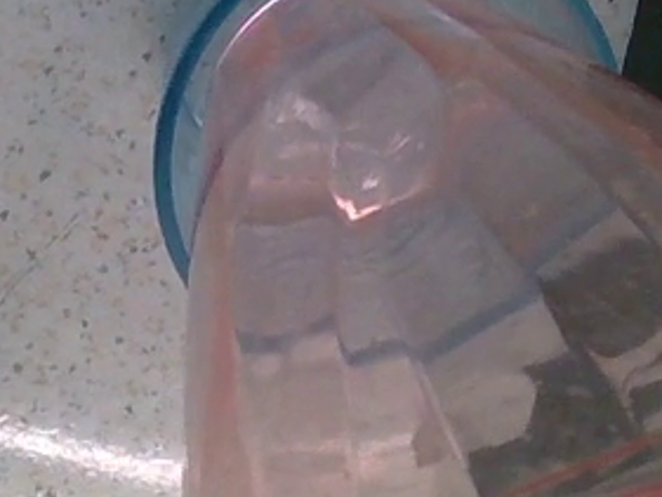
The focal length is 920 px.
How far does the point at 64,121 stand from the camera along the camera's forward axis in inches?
11.04

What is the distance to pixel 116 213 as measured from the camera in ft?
0.959

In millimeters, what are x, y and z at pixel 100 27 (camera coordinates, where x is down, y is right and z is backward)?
(-67, -71, -275)

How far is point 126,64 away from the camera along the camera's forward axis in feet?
0.917

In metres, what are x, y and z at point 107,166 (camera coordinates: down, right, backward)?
(-0.026, -0.072, -0.287)

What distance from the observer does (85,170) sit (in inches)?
11.27

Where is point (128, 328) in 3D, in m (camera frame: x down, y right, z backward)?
(0.027, -0.069, -0.305)

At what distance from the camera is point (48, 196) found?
28.6 centimetres

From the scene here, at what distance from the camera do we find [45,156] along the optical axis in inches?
11.11

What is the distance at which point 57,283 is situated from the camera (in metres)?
0.295

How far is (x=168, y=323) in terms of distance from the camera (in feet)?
1.009

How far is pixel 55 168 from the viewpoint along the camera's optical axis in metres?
0.284
